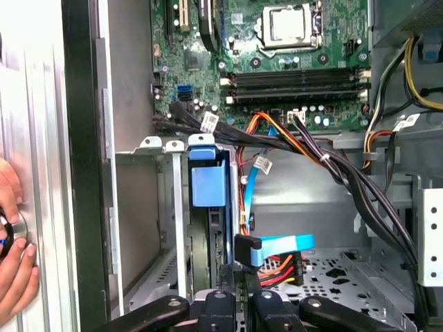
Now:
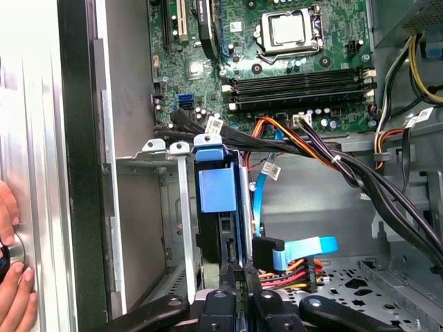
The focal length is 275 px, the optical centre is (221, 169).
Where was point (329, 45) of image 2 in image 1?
[328, 43]
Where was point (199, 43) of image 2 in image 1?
[199, 35]
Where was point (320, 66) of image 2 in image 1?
[317, 63]
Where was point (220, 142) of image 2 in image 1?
[213, 143]
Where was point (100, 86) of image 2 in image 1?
[101, 85]
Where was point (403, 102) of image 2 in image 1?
[396, 102]
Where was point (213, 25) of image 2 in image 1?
[213, 20]
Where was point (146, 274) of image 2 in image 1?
[141, 256]
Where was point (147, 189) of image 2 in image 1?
[144, 177]
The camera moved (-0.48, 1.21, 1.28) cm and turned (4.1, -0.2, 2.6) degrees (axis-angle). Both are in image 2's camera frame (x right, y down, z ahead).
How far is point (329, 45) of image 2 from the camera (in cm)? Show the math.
Match in image 1: (328, 43)
Lens distortion: small
Corrected for the turn = (328, 43) rotated by (-4.1, 0.2, -2.6) degrees = (321, 61)
Parallax in y = 61 - 45 = 16 px
Pixels from centre = 61 - 169 = -108 px
Depth = (focal length · move down - pixels from centre · move ahead) / parallax = (275 · 1.21 - (-108) · 1.28) / 16 = (332.75 - (-138.24)) / 16 = 470.99 / 16 = 29.4 cm
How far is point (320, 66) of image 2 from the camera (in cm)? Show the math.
Match in image 1: (317, 63)
Lens distortion: small
Corrected for the turn = (317, 63) rotated by (-4.1, 0.2, -2.6) degrees = (311, 81)
Parallax in y = 81 - 66 = 15 px
Pixels from centre = 81 - 169 = -88 px
Depth = (focal length · move down - pixels from centre · move ahead) / parallax = (275 · 1.21 - (-88) · 1.28) / 15 = (332.75 - (-112.64)) / 15 = 445.39 / 15 = 29.7 cm
